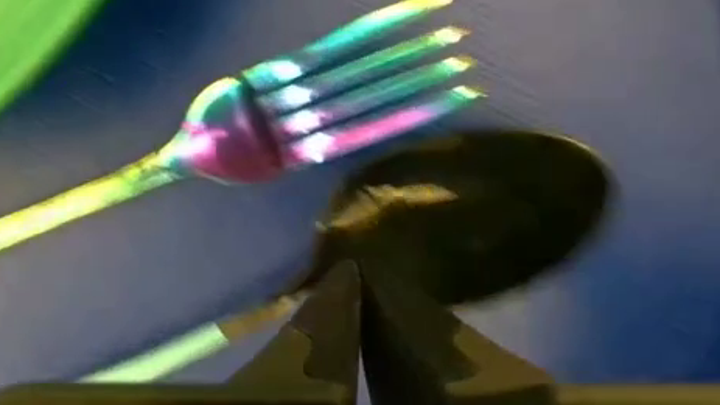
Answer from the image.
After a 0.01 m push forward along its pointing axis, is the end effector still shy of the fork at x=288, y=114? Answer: yes
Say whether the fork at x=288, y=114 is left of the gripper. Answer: yes
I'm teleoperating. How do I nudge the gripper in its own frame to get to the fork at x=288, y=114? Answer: left by 0.015 m; up by 0.031 m; forward by 0.023 m
